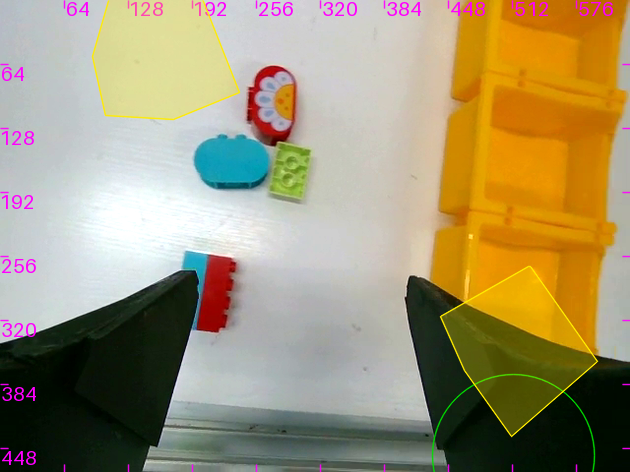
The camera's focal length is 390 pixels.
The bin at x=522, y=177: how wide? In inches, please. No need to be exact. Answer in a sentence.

That'd be about 6 inches.

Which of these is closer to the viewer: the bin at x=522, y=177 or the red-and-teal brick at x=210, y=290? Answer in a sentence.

The red-and-teal brick is the nearer one.

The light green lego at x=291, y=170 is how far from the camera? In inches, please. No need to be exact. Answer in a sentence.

I'd say 14 inches.

